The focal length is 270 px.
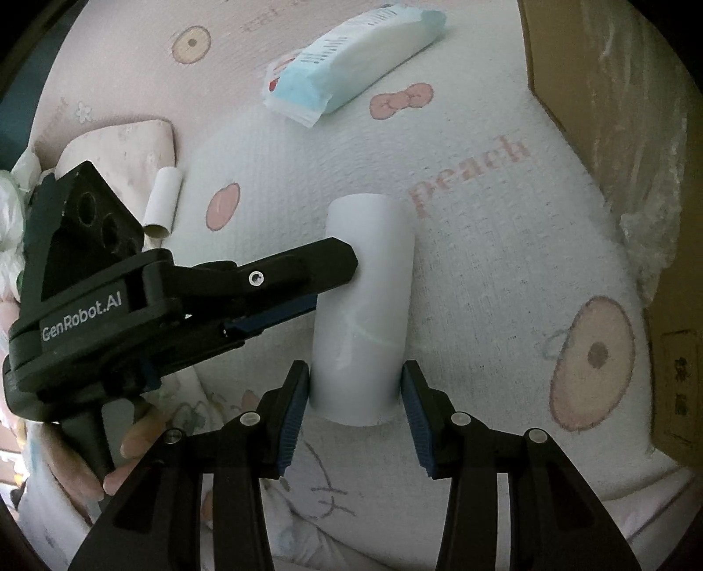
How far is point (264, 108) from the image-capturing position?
10.21 inches

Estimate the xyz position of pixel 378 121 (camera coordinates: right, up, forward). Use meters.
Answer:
(0.024, 0.141, 0.187)

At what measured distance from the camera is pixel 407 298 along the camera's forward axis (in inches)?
4.92

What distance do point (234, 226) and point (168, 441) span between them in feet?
0.698

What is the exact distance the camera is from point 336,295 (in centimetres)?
11.3

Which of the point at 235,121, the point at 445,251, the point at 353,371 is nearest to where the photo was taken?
the point at 353,371

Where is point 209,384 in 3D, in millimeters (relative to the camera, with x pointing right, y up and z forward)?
(-129, -83, 215)

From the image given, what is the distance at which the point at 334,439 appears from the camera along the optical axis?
162mm

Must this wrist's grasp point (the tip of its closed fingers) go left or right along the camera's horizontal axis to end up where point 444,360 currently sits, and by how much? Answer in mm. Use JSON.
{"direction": "right", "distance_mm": 52}

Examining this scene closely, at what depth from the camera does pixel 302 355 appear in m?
0.177

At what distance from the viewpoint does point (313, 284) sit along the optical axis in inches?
3.76

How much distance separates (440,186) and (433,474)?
157mm

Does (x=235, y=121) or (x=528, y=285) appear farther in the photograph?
(x=235, y=121)

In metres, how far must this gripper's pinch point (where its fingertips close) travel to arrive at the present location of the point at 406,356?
0.039

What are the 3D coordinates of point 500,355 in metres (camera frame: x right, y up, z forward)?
(0.082, -0.033, 0.128)

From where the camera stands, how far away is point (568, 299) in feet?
0.372

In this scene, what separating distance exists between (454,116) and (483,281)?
0.420 ft

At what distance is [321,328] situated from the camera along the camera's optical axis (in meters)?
0.117

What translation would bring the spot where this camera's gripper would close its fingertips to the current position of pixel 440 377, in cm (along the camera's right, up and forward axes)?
(5.0, -1.0, 1.2)

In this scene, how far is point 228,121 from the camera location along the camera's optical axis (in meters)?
0.290

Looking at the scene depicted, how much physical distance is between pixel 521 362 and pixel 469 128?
16.0 centimetres

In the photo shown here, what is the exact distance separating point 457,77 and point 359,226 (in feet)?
0.609

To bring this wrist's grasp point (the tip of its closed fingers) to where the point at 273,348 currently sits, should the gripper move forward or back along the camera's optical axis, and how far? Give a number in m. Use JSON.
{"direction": "forward", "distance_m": 0.059}

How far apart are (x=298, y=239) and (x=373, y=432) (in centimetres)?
14.5

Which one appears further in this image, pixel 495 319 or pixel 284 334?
pixel 284 334

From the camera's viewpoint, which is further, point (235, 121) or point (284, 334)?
point (235, 121)

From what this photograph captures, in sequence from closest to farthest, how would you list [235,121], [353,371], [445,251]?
[353,371], [445,251], [235,121]
